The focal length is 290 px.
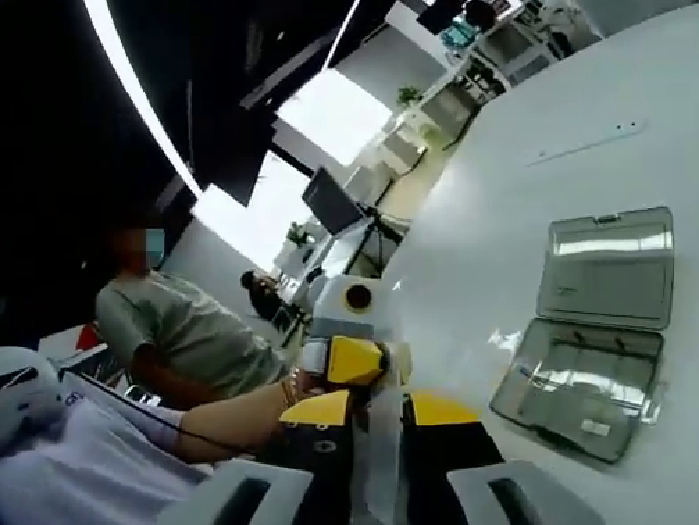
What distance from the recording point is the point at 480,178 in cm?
72.3

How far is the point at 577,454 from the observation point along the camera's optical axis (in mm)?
165

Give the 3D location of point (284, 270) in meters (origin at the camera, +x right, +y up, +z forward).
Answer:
(-0.599, -0.070, 2.642)

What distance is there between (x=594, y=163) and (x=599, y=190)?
0.08 metres

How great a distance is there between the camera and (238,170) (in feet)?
3.25

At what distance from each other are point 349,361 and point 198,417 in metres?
0.34

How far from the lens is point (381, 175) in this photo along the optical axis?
5.00 m

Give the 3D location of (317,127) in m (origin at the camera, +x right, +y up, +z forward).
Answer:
(-0.574, 2.327, 4.636)

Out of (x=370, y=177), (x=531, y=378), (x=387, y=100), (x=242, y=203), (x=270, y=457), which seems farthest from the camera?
(x=387, y=100)

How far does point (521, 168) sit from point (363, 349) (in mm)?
626

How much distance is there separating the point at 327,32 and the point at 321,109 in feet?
4.64

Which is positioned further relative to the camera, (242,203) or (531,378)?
(242,203)

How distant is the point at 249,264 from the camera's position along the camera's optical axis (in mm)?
4049

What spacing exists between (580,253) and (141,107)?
87.42 inches

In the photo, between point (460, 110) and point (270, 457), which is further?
point (460, 110)

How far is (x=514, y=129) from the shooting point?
70.0 centimetres

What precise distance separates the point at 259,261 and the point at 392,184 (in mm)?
2729

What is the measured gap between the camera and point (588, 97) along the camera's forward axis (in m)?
0.44

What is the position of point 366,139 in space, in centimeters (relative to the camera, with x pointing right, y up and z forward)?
(27.2, 215.3, 479.7)

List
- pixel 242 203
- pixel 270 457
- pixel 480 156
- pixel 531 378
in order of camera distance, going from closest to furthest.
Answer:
pixel 270 457
pixel 531 378
pixel 480 156
pixel 242 203

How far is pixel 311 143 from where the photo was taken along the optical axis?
4.65 meters

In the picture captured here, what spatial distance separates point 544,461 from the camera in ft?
0.63

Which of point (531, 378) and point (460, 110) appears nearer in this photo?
point (531, 378)
